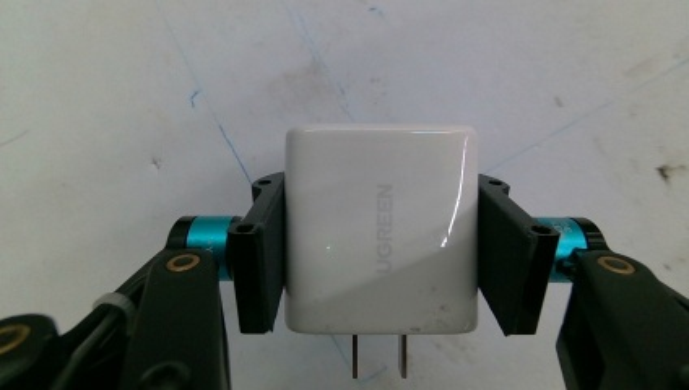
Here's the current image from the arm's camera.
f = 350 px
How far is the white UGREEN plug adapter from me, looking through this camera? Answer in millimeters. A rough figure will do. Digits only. 91
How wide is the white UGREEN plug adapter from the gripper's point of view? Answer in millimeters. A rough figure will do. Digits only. 50
